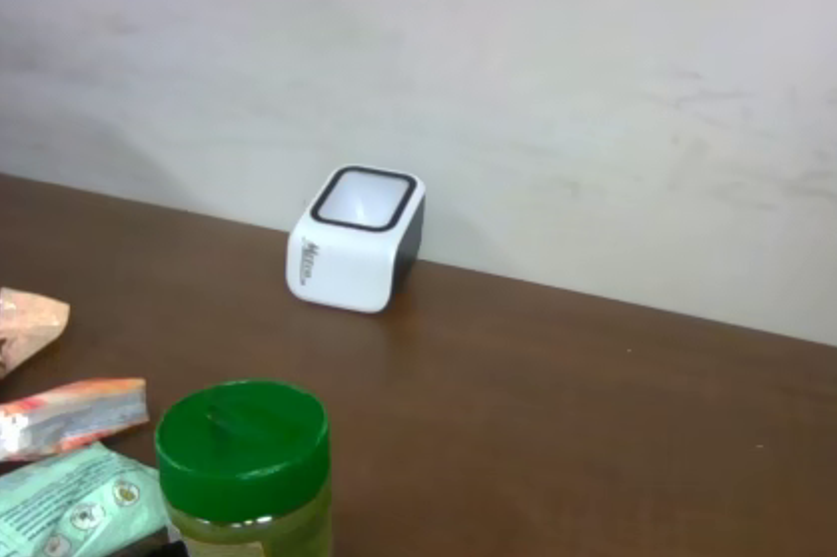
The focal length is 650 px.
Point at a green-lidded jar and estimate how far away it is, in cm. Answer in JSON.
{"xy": [242, 432], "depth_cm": 25.8}
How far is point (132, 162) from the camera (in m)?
0.686
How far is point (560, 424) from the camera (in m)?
0.438
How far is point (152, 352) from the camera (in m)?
0.452
